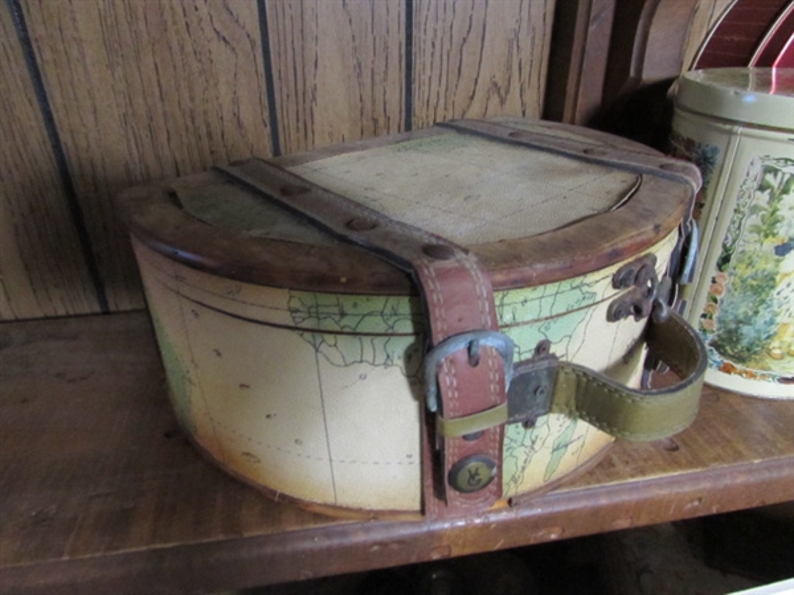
The wooden rim of case or the case lid at (441, 195): which one is nearer the camera?
Answer:
The wooden rim of case.
How far back from the lens is the metal buckle at (473, 357)? Round it.
Answer:
33 centimetres.
How much is the width of the metal buckle at (473, 357)? Round it.
Answer:
4 centimetres.
The wooden rim of case length? Round it.
Answer:
25 centimetres.
